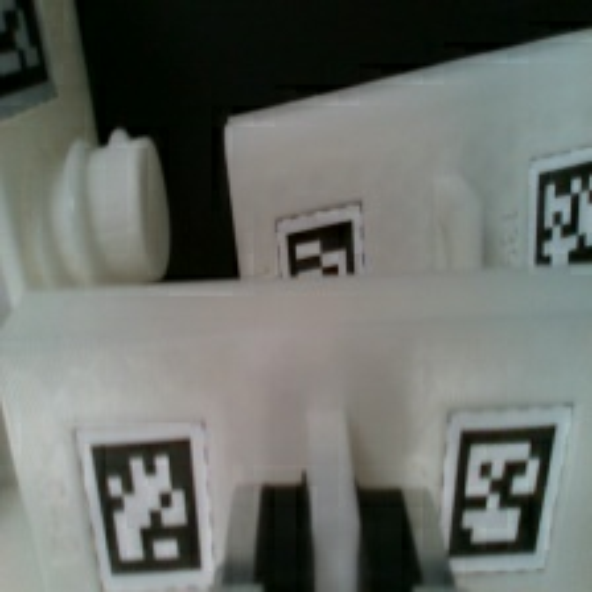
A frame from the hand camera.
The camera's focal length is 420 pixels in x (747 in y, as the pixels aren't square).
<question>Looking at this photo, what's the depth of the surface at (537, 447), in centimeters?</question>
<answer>7.8</answer>
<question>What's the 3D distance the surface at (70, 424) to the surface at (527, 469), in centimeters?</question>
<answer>8.5</answer>
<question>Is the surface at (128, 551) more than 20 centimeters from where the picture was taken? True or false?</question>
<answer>False</answer>
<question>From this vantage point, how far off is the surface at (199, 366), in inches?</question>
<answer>2.9</answer>
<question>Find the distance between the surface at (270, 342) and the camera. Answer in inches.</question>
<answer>2.9</answer>
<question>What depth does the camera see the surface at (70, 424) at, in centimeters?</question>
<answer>7.7</answer>
